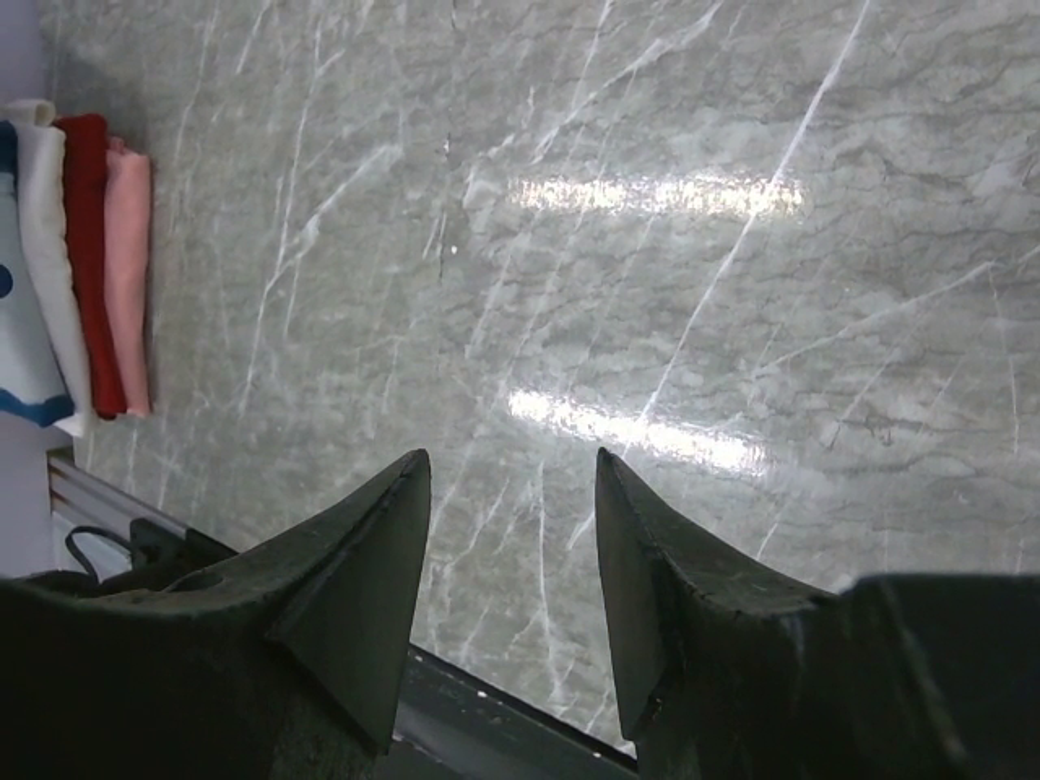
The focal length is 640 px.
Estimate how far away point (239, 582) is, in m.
0.074
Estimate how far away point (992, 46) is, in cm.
21.7
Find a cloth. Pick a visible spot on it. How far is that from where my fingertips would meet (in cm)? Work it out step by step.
Where the fingertips would meet: at (509, 466), depth ≈ 14.9 cm
Cloth: at (85, 130), depth ≈ 49.2 cm
Forward = object depth - fingertip depth = 49.2 - 14.9 = 34.3 cm
Right of the fingertips ≈ -34.3 cm
Down from the fingertips ≈ -21.8 cm
Total distance = √(forward² + right² + down²) = √(34.3² + (-34.3)² + (-21.8)²) = 53.2 cm
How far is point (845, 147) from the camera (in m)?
0.245
